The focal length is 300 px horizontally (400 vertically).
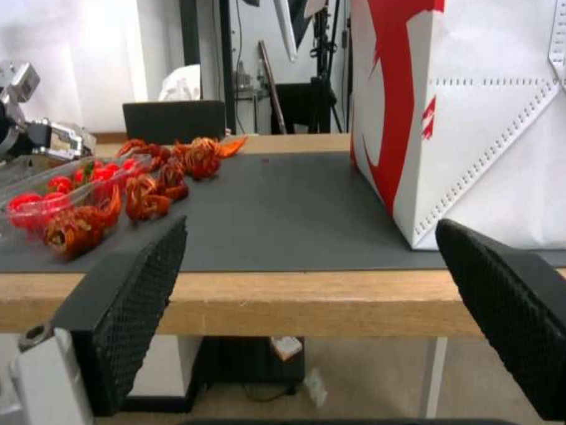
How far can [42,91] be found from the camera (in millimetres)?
864

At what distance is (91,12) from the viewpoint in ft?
2.656

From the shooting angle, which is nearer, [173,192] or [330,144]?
[173,192]

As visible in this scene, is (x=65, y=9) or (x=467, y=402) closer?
(x=65, y=9)

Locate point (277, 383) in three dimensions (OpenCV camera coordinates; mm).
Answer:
(-21, 492, 1158)

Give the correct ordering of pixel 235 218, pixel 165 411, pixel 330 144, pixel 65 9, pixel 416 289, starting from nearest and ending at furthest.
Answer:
pixel 416 289
pixel 235 218
pixel 330 144
pixel 65 9
pixel 165 411

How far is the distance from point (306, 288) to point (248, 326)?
1.71 inches

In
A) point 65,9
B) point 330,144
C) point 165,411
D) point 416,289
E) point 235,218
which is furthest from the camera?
point 165,411

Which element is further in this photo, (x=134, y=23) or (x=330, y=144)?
(x=134, y=23)

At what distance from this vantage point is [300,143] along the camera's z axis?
27.85 inches

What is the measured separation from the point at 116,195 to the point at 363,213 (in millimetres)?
254

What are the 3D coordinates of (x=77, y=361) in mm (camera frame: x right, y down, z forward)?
(-47, 25, 69)

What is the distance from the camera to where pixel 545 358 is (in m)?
0.071

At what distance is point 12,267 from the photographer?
0.775ft

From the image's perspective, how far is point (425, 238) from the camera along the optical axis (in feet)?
0.775

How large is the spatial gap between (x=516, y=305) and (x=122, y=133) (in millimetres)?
934

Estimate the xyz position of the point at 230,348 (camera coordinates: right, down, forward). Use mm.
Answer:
(-224, 439, 1300)

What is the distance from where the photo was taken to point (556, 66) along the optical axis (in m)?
0.209

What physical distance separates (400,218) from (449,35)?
110 millimetres

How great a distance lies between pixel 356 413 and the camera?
3.562 feet

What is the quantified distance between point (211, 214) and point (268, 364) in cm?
100.6

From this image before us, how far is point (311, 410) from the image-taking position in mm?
1067

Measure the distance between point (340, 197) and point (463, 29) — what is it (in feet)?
0.608
